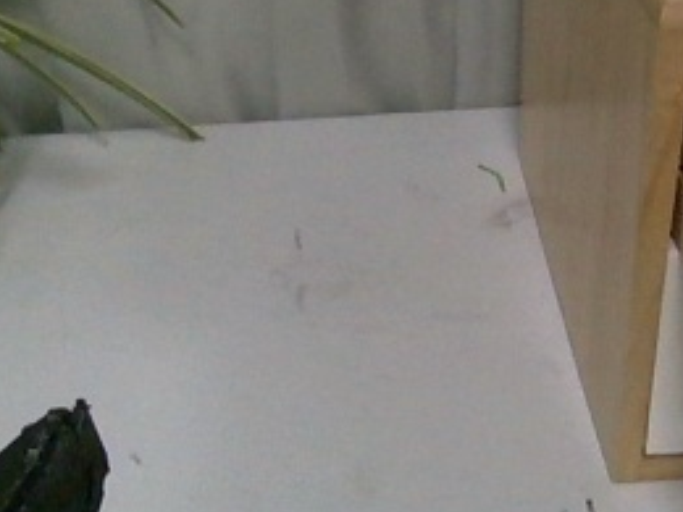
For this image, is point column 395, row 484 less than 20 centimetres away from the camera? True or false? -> False
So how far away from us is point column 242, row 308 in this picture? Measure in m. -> Somewhere near 0.521 metres.
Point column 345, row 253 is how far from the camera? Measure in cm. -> About 55.2 centimetres.
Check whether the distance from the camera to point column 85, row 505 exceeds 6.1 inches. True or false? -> False
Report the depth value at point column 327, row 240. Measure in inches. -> Maybe 22.1 inches.
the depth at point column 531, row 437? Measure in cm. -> 43.9 centimetres.
